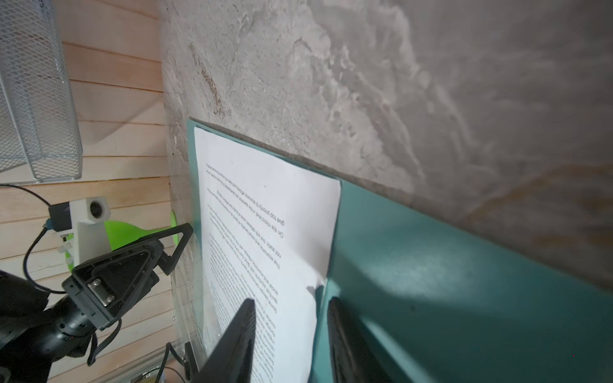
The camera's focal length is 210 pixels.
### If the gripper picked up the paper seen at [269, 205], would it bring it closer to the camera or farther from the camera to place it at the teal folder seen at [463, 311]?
closer

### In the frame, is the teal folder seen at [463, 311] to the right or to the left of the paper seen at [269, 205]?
right

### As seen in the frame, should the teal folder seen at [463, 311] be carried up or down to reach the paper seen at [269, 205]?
up

